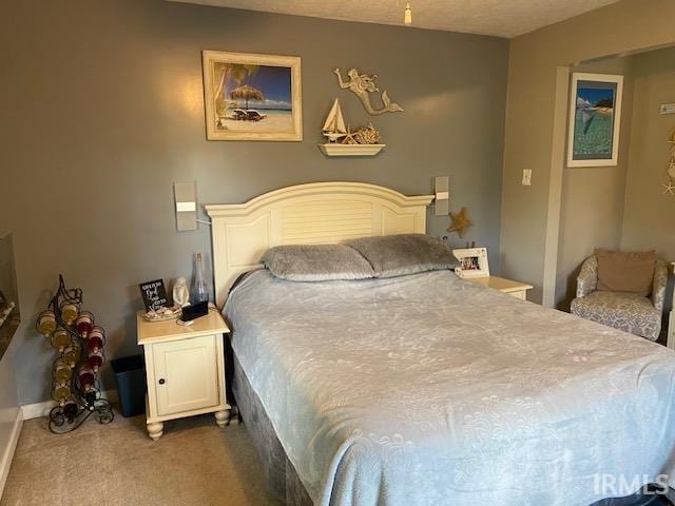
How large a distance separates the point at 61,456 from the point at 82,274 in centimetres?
98

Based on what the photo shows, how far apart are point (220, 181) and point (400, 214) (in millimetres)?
1285

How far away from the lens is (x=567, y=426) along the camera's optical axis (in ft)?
5.20

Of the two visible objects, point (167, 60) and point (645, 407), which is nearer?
point (645, 407)

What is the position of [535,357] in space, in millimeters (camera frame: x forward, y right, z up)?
(1921, 771, -409)

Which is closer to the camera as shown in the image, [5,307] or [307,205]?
[5,307]

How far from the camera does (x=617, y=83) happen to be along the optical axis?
3.80m

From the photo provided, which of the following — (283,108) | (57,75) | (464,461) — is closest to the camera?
(464,461)

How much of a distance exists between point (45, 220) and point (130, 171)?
0.53 metres

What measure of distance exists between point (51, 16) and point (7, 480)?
233 centimetres

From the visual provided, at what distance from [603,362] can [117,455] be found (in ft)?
7.46

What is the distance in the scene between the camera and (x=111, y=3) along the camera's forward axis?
271cm

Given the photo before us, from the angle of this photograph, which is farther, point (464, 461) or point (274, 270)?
point (274, 270)

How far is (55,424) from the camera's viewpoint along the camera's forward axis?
2727 mm

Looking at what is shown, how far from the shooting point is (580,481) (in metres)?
1.64

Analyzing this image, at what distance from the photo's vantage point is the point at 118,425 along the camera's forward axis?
2760 millimetres

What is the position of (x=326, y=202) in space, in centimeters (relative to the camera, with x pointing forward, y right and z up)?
(332, -7, 34)

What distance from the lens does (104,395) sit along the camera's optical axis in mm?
2990

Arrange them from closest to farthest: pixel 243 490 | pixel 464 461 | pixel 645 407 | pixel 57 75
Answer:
1. pixel 464 461
2. pixel 645 407
3. pixel 243 490
4. pixel 57 75

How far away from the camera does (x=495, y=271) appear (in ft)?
13.3

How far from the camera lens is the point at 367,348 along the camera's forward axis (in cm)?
204

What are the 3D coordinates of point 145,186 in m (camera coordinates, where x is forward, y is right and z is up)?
(2.92, -1.14, 0.40)

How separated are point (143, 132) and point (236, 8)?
3.05 feet
